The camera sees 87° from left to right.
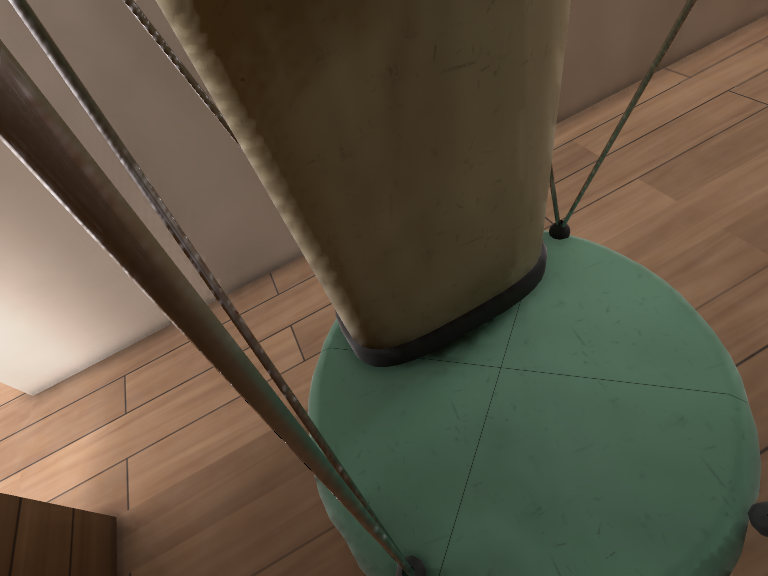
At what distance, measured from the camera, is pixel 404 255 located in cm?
37.2

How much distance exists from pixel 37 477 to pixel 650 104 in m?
1.616

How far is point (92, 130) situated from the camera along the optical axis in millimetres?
638

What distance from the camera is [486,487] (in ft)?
1.323

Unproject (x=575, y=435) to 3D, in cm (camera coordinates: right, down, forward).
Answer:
(19.6, 15.1, 41.3)

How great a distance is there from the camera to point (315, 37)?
0.726 feet

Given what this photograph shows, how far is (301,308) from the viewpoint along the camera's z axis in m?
0.891

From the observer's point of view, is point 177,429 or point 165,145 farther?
point 177,429

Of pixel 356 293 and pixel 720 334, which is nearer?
pixel 356 293

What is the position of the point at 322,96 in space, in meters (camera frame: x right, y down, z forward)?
(-0.037, -0.117, 0.245)

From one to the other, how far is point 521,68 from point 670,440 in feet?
1.212

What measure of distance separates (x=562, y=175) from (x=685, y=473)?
0.737 metres

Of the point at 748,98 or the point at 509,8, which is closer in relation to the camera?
the point at 509,8

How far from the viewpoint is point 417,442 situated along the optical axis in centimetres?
44.4

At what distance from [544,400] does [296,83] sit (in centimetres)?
39.0

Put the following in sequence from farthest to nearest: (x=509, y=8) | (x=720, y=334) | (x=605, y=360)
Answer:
(x=720, y=334), (x=605, y=360), (x=509, y=8)

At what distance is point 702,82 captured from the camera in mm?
1032

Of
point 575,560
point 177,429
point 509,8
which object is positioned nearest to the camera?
point 509,8

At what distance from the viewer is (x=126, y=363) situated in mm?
915

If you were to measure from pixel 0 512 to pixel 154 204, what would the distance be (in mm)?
599

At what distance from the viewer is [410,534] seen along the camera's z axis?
394 mm

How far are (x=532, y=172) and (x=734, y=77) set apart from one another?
1066mm

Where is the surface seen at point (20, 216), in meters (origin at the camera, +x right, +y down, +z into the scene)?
(-0.609, -0.120, 0.674)
